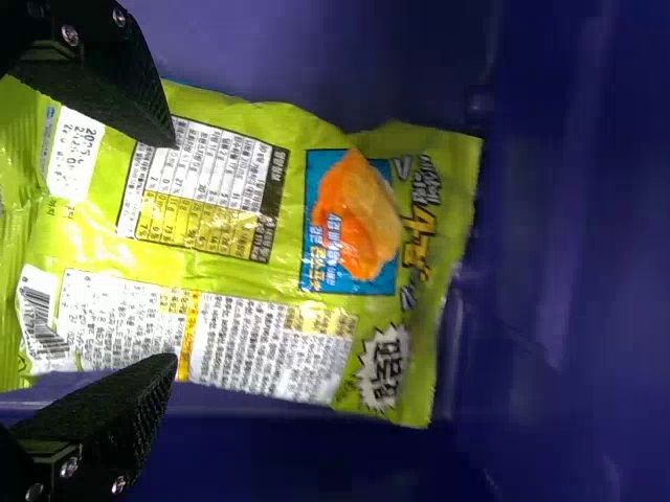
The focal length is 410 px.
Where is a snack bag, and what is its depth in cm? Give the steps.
Position in the image: (262, 302)
Edge pixels: (217, 387), (242, 99)
Apparent size = √((242 - 217)² + (387 - 99)²) = 289 px
Actual size ≈ 13.8 cm
Distance from the camera = focal length · actual size / apparent size = 410 · 13.8 / 289 = 19.6 cm
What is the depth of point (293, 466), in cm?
21.4
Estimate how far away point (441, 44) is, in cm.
23.1
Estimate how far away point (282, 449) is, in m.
0.225
